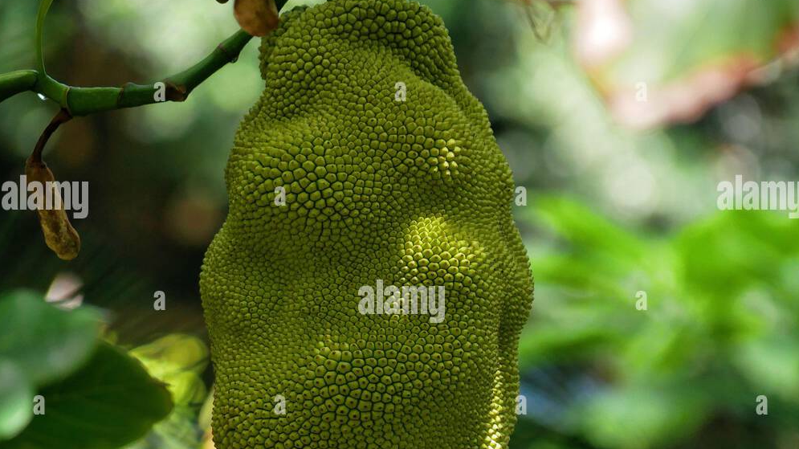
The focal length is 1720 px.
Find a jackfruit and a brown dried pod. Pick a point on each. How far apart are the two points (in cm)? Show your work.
Jackfruit: pixel (367, 283), depth: about 110.0 cm
Brown dried pod: pixel (54, 214), depth: about 114.6 cm
Gap in the image plane: about 21.5 cm
Depth gap = 114.6 - 110.0 = 4.6 cm
Total distance = sqrt(gap in the image plane^2 + depth gap^2) = sqrt(21.5^2 + 4.6^2) = 22.0 cm
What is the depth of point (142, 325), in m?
1.626
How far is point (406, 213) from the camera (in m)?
1.100
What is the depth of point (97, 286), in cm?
162.4
